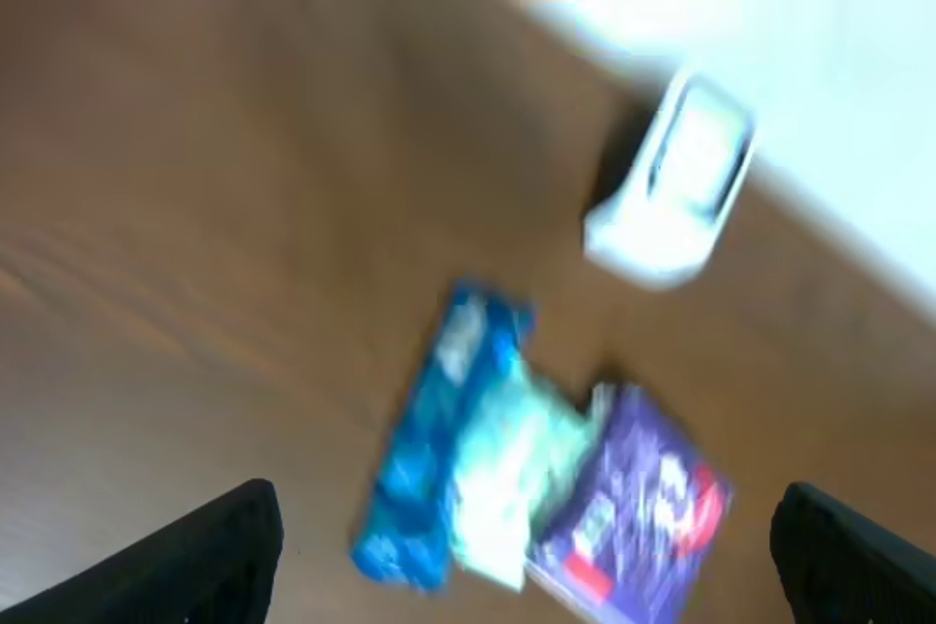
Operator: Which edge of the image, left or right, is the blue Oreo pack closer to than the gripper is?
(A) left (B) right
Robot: A
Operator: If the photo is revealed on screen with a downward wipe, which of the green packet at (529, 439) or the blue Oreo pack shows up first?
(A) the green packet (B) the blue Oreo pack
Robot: A
